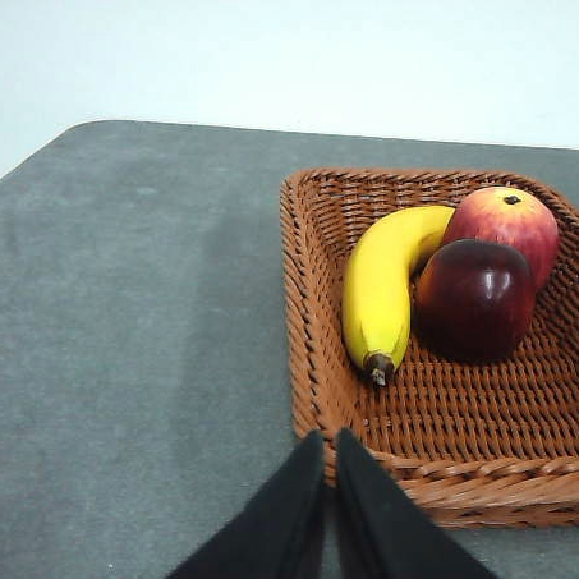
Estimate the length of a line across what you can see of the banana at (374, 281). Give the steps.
Actual span ≈ 4.0 cm
Opposite edges: (344, 271), (411, 294)
Span in pixels = √((411 - 344)² + (294 - 271)²) = 71 px
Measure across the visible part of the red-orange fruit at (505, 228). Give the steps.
Actual span ≈ 6.6 cm
Opposite edges: (459, 204), (557, 255)
Span in pixels = √((557 - 459)² + (255 - 204)²) = 110 px
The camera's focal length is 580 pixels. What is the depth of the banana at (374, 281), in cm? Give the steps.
Depth = focal length × actual span / span in pixels = 580 × 4.0 / 71 = 32.7 cm
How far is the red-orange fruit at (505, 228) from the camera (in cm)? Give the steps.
Depth = focal length × actual span / span in pixels = 580 × 6.6 / 110 = 34.8 cm
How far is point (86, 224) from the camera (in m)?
0.464
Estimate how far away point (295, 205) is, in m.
0.362
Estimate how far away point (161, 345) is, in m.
0.339
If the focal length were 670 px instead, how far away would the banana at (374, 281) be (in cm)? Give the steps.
Depth = focal length × actual span / span in pixels = 670 × 4.0 / 71 = 37.7 cm
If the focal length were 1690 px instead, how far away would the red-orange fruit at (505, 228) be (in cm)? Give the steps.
Depth = focal length × actual span / span in pixels = 1690 × 6.6 / 110 = 101.4 cm
